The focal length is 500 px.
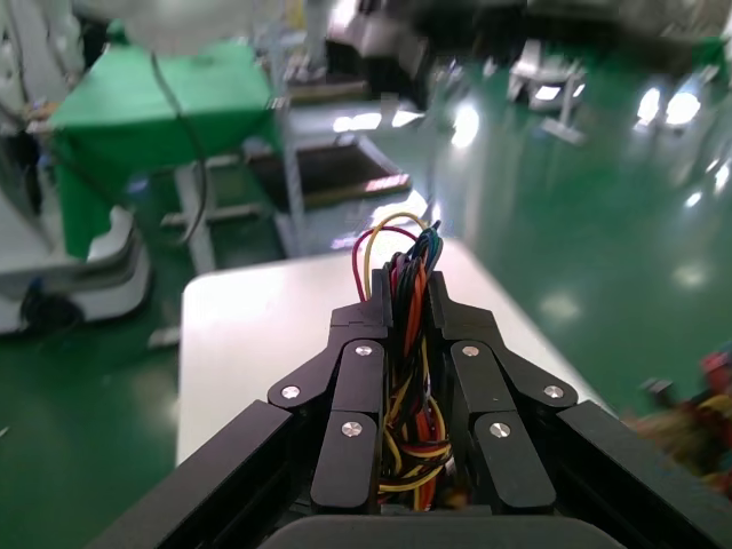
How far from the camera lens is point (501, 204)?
9.268ft

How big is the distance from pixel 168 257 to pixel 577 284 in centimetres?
188.2

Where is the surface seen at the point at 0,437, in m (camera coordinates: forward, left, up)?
(1.564, 1.145, -0.511)

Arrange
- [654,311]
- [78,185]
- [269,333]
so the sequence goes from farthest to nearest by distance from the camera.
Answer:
1. [654,311]
2. [78,185]
3. [269,333]

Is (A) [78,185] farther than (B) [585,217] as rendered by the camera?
No

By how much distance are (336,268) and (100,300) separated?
1.296 metres

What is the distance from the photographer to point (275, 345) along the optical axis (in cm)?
86.7

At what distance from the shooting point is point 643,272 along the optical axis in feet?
7.198

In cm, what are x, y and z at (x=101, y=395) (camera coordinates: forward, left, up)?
(168.9, 89.5, -40.8)

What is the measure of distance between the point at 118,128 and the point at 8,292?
0.894 m

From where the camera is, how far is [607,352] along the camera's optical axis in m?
1.800

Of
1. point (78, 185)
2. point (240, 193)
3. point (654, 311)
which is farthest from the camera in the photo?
point (240, 193)

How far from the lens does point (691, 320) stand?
1.906 m

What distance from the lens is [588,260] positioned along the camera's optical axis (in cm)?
230.4

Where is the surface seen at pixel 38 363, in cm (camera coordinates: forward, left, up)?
(184.1, 120.6, -32.7)

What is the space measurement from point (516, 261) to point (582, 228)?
19.34 inches

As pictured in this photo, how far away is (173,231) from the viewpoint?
2624mm

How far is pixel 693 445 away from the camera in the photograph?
1.113 ft

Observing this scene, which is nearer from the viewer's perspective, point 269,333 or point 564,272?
point 269,333

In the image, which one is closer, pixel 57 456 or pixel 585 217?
pixel 57 456

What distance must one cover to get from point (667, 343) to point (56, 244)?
2.217 meters

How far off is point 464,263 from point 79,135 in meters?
1.072

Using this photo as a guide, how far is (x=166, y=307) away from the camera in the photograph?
207.1 centimetres
